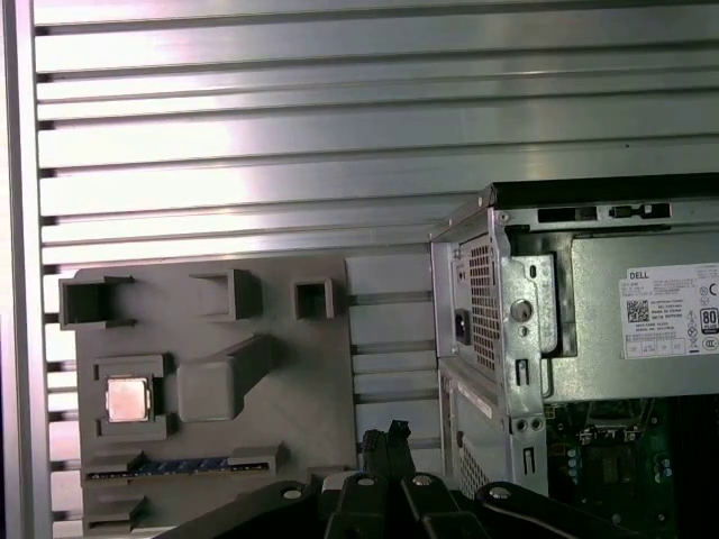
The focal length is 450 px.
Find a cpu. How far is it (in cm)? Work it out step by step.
Location: (128, 400)
Endpoints: (128, 377), (128, 421)
Size in the image = 421 - 377 = 44 px
Real size ≈ 3.4 cm
Depth = focal length * real size / size in the image = 450 * 3.4 / 44 = 34.8 cm
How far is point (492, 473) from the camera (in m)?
0.22
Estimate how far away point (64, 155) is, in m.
0.37
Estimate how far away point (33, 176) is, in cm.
36.6
